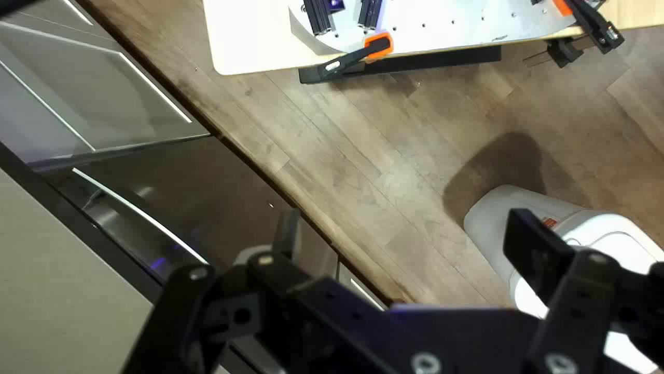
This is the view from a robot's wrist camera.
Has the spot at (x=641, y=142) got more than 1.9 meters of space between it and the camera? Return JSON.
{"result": false}
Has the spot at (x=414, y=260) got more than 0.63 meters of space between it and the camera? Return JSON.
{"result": true}
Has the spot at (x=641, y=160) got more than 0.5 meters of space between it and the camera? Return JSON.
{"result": true}
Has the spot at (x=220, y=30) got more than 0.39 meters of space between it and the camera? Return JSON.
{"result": true}
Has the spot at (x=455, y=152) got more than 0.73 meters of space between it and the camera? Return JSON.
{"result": true}
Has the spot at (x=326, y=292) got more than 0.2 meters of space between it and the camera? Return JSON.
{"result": false}
